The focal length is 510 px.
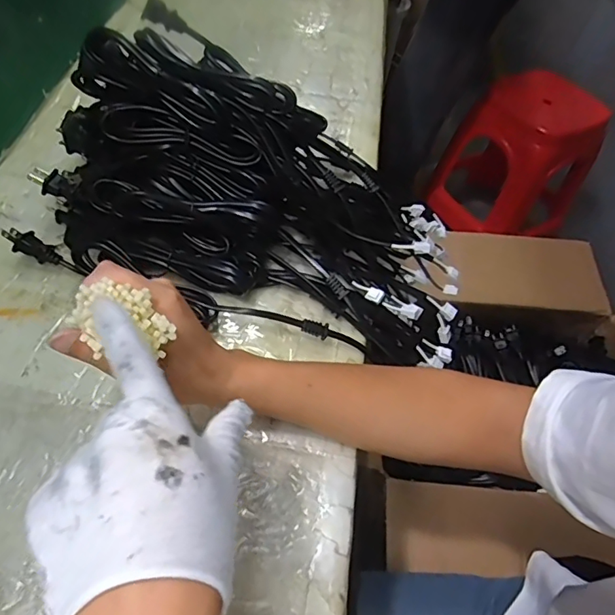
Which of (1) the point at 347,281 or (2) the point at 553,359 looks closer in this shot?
(1) the point at 347,281

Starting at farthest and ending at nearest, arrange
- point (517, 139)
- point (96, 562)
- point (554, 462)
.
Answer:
point (517, 139) → point (554, 462) → point (96, 562)

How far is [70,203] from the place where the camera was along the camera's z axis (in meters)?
0.470

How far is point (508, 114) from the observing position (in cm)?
127.5

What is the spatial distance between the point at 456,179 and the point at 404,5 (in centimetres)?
55.8

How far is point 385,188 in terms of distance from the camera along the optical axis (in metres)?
0.590

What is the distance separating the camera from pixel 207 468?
225mm

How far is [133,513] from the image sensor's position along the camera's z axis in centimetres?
19.5

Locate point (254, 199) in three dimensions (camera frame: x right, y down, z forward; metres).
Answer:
(-0.050, -0.100, 0.464)

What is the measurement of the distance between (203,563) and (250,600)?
165mm

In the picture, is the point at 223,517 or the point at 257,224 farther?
the point at 257,224

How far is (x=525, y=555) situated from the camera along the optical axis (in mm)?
653

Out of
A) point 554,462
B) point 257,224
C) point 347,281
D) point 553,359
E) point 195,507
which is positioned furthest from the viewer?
point 553,359

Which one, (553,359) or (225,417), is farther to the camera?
(553,359)

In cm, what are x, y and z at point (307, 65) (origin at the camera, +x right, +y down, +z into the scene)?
(-0.1, -35.5, 74.5)

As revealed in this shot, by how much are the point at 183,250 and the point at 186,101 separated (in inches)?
5.17

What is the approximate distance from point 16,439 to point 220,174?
0.279m

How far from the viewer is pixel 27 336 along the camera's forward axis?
16.48 inches

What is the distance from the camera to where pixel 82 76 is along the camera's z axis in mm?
458

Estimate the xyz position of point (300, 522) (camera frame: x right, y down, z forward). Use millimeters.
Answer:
(-6, 153, 363)

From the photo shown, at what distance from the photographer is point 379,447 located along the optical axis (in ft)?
1.272

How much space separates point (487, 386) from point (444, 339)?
0.117 meters

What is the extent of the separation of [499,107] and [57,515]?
1.344 m
